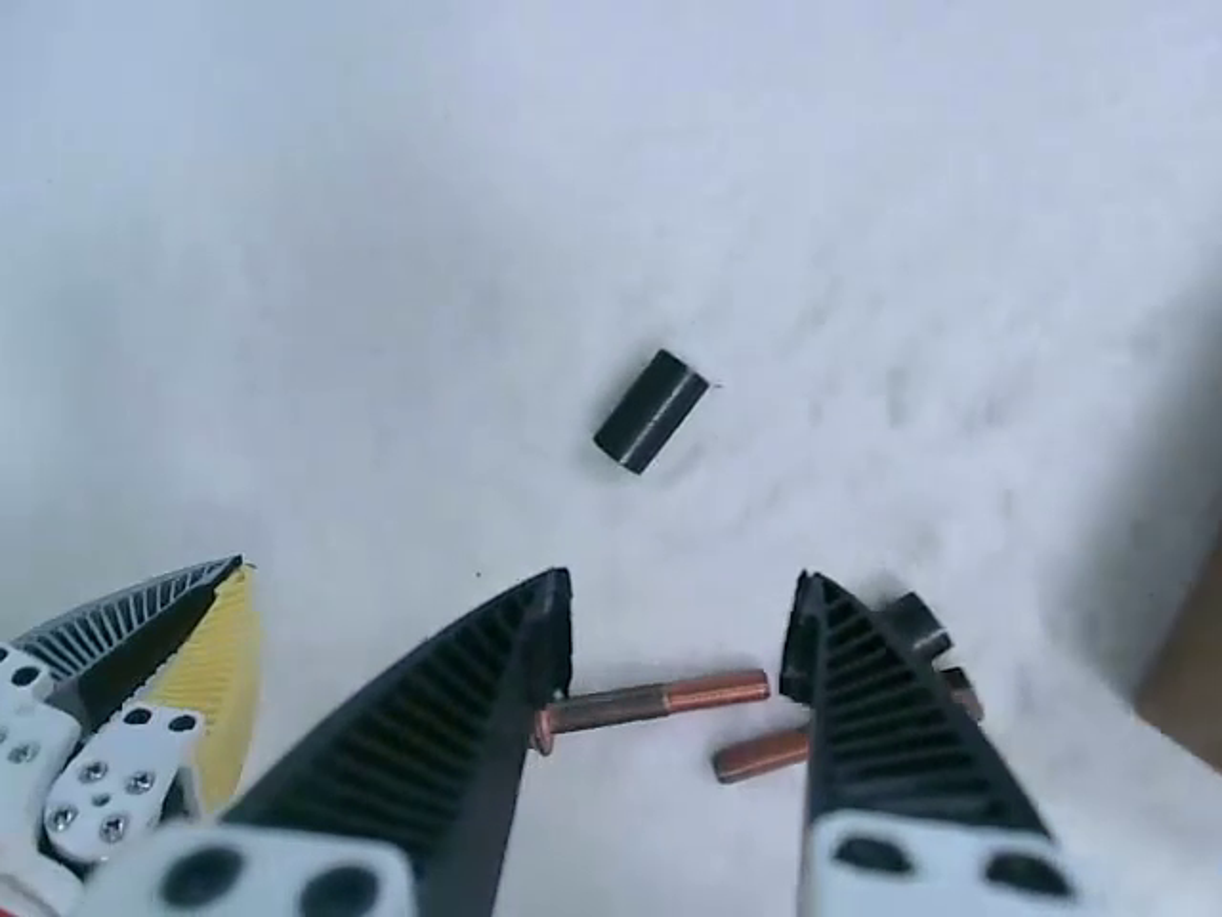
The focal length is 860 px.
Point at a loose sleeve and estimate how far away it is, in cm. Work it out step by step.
Location: (650, 411)
Edges: (612, 460), (686, 365)
Apparent span = sqrt((686 - 612)^2 + (460 - 365)^2) = 120 px
True span: about 3.4 cm
Distance from the camera = focal length * true span / apparent span = 860 * 3.4 / 120 = 24.4 cm
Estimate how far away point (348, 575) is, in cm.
27.4
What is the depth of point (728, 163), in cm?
25.7
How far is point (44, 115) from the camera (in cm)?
30.1
